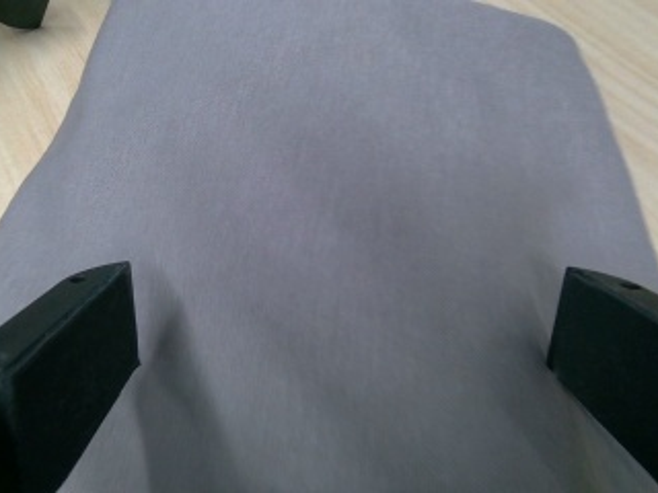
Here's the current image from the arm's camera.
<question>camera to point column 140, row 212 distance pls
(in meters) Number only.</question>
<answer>0.120</answer>
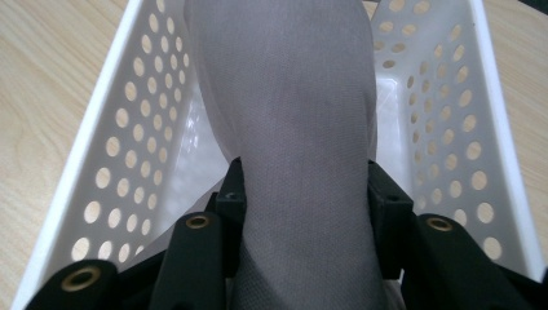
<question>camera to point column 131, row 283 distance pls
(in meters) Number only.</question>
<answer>0.062</answer>
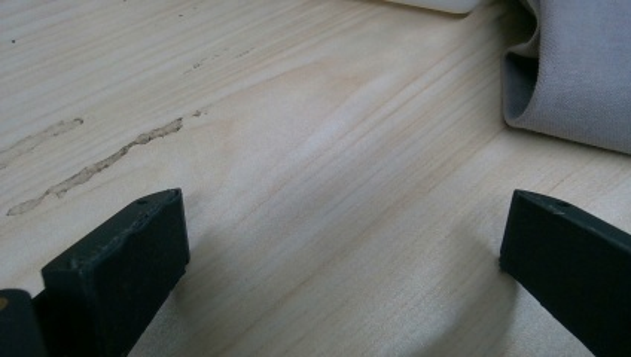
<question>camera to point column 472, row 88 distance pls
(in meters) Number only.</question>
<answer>0.129</answer>
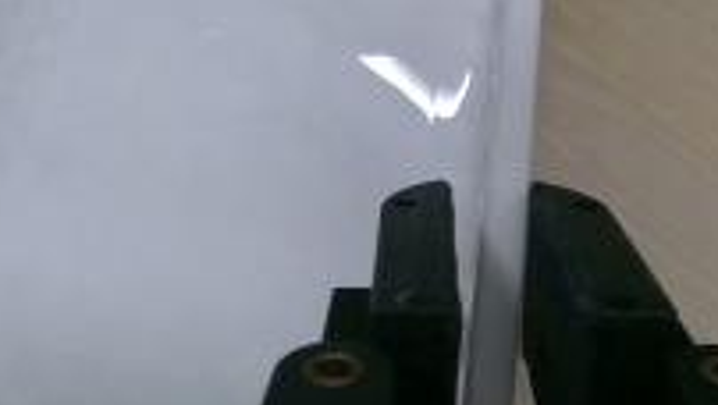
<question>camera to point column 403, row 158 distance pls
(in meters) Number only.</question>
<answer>0.194</answer>
